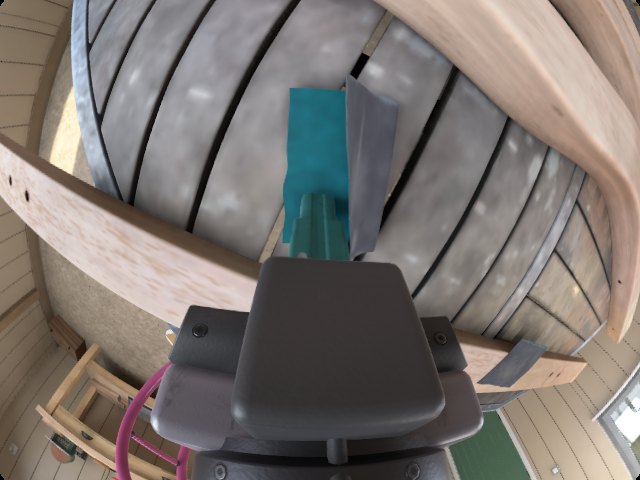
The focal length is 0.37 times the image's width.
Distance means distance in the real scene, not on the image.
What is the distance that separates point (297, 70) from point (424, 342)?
0.169m

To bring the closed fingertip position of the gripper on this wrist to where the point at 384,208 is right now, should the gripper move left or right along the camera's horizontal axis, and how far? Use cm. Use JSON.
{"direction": "right", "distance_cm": 5.4}

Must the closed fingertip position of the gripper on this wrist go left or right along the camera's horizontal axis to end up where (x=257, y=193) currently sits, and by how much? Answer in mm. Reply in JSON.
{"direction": "left", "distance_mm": 43}

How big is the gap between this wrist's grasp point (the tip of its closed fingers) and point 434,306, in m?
0.150

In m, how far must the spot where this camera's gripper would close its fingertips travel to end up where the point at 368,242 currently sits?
0.047

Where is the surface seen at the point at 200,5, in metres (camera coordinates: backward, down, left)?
(-0.105, -0.185, 0.094)

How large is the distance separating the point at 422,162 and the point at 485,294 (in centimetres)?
16.0

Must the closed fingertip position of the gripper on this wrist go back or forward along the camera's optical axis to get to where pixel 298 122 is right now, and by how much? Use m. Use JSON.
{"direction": "back", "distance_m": 0.023}

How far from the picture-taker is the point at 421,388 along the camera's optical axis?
2.8 centimetres

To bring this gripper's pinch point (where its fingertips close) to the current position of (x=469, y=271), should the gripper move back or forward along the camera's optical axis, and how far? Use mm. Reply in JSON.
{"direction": "forward", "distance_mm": 29}

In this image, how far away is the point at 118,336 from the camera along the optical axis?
1215 millimetres

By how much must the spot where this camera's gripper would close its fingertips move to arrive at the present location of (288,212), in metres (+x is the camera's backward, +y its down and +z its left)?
(-0.004, 0.005, 0.021)

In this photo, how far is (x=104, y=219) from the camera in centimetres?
13.7

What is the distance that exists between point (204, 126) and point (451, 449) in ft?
11.464

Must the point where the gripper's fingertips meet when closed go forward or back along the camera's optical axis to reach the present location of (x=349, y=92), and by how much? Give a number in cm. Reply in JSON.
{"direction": "back", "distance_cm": 7.2}

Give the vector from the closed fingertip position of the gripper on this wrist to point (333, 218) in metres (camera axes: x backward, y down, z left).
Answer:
(0.033, 0.013, -0.009)

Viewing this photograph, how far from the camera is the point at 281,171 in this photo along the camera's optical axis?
0.526 ft

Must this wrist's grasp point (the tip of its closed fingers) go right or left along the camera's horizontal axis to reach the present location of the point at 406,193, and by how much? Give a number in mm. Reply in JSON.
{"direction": "right", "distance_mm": 67}

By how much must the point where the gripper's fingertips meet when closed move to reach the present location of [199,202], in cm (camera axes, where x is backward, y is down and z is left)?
(-1.2, -0.6, 9.8)

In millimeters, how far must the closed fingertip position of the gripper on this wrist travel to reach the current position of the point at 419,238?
87
